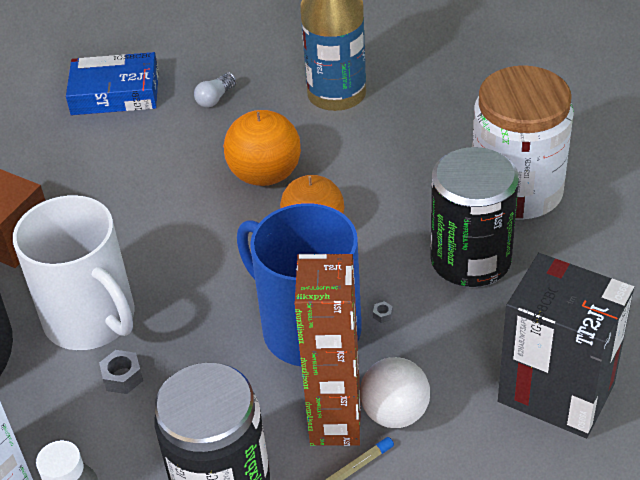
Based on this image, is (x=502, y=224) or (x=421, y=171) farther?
(x=421, y=171)

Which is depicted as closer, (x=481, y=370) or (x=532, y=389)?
(x=532, y=389)

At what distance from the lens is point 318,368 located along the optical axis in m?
0.877

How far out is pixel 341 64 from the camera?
1.202 metres

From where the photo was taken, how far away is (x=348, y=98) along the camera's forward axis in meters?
1.236

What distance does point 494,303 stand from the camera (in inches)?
41.17

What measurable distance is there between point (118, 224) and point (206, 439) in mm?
369

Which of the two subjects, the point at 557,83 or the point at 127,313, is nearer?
the point at 127,313

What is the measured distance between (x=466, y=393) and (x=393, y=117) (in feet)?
1.191

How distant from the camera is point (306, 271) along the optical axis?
0.845 metres

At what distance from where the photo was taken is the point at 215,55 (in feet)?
4.346

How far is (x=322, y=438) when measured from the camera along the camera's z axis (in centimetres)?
94.3

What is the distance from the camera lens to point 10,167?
3.972 feet

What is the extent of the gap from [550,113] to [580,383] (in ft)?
0.850

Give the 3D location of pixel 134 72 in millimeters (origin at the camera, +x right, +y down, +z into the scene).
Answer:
(-200, -181, 1266)

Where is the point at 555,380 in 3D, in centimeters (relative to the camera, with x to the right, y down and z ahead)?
(18.3, 10.9, 91.2)

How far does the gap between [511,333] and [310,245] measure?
0.207 meters
